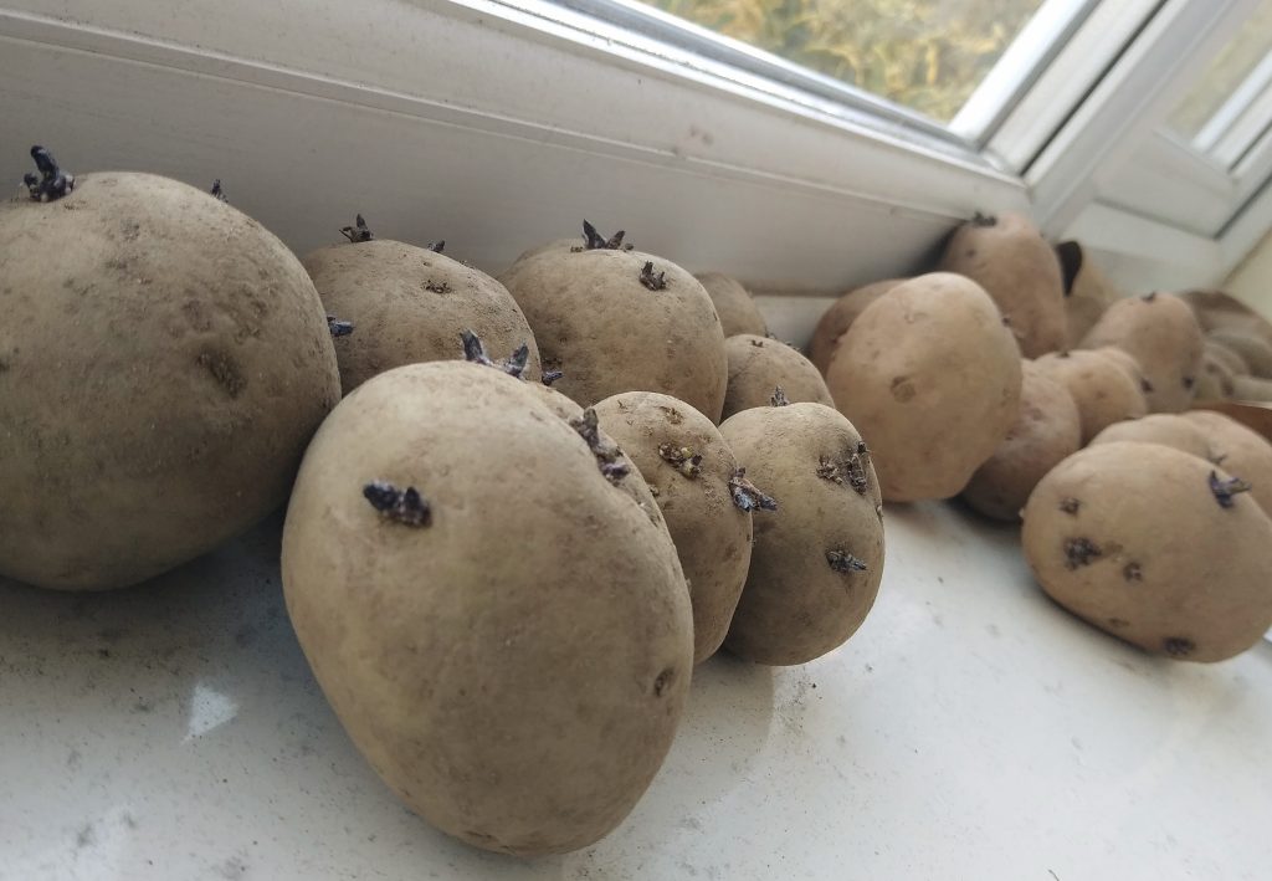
Input: For a 0.04 metres opening, is the potato located at (488, 607) narrow enough?
Output: Nope.
Input: Can you tell how far the potato located at (488, 607) is from the camera? [m] Digits only.
Output: 0.145
